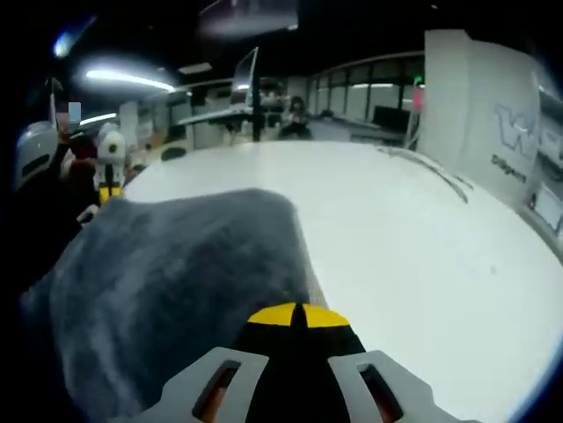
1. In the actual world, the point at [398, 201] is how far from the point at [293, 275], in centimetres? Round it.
Roughly 24 cm.
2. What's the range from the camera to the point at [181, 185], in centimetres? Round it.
About 30 cm.
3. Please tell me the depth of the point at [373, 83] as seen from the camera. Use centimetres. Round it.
The point at [373, 83] sits about 309 cm away.
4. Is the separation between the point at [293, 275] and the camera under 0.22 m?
yes
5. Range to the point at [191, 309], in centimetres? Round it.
10 cm.
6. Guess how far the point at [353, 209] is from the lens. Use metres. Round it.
About 0.24 m.
